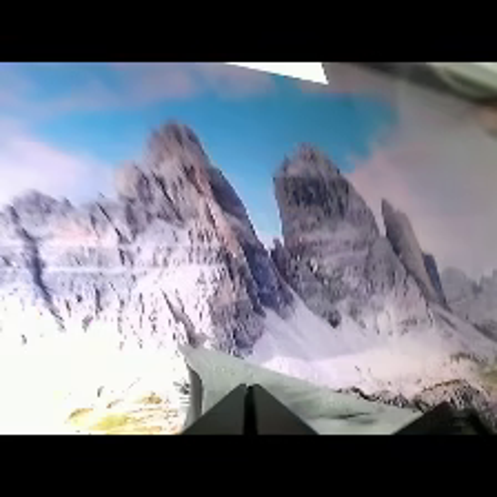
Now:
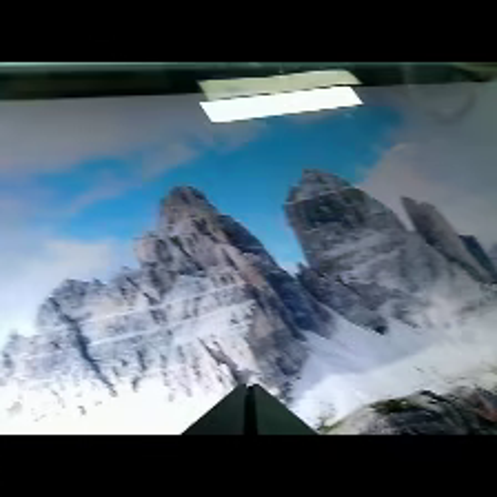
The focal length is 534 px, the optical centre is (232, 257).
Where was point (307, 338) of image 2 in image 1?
[266, 315]
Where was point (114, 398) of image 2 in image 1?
[61, 333]
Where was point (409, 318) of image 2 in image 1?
[360, 318]
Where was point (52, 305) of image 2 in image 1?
[10, 215]
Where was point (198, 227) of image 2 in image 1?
[186, 173]
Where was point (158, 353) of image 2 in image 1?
[117, 296]
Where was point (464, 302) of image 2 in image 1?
[410, 315]
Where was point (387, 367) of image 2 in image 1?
[331, 361]
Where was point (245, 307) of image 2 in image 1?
[214, 269]
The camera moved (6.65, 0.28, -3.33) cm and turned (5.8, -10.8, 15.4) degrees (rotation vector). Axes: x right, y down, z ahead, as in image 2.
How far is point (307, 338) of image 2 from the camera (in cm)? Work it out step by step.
Same point in image 1: (266, 315)
Lens distortion: small
With the camera's turn undone = (266, 315) rotated by (-5.8, 10.8, -15.4) degrees = (392, 347)
Shift in x = 392 − 307 = 85 px
Pixels from centre = 392 − 232 = 160 px
Depth = (focal length × move right − pixels from centre × move ahead) ÷ shift = (534 × 6.65 − 160 × (-3.33)) ÷ 85 = (3551.1 − (-532.8)) ÷ 85 = 4083.9 ÷ 85 = 48.0 cm
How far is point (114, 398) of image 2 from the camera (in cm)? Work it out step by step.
Same point in image 1: (61, 333)
Lens distortion: small
With the camera's turn undone = (61, 333) rotated by (-5.8, 10.8, -15.4) degrees = (196, 414)
Shift in x = 196 − 114 = 82 px
Pixels from centre = 196 − 232 = -36 px
Depth = (focal length × move right − pixels from centre × move ahead) ÷ shift = (534 × 6.65 − (-36) × (-3.33)) ÷ 82 = (3551.1 − 119.88) ÷ 82 = 3431.22 ÷ 82 = 41.8 cm
